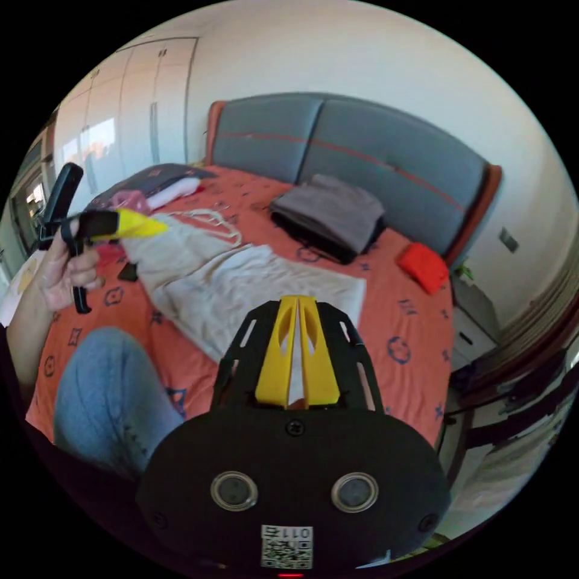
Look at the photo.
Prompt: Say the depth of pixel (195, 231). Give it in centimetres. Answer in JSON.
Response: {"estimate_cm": 42.8}

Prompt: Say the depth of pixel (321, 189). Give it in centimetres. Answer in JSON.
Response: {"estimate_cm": 54.5}

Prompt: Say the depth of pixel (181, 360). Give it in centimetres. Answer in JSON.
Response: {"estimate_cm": 25.7}

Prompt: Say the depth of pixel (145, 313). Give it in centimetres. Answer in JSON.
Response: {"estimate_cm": 28.9}

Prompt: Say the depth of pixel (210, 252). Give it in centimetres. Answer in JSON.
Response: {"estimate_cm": 39.9}

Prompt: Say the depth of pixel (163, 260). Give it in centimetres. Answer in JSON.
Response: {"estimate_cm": 34.7}

